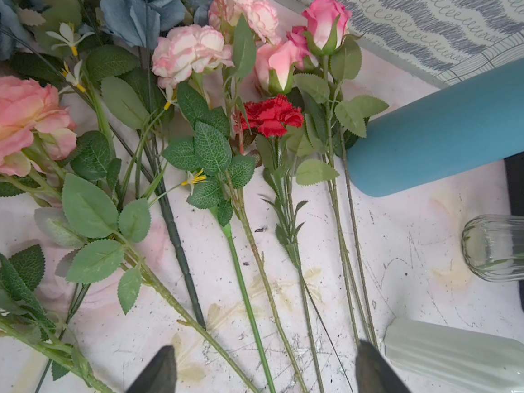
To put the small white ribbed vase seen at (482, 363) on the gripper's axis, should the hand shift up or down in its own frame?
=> down
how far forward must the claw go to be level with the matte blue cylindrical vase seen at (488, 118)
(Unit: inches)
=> 8.1 in
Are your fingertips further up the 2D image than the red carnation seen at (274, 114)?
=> no
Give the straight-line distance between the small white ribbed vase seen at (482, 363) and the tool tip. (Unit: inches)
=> 12.2 in
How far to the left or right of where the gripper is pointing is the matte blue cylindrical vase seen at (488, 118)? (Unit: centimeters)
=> 19.7 cm right
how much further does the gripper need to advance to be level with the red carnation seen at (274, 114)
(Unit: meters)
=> 0.247 m
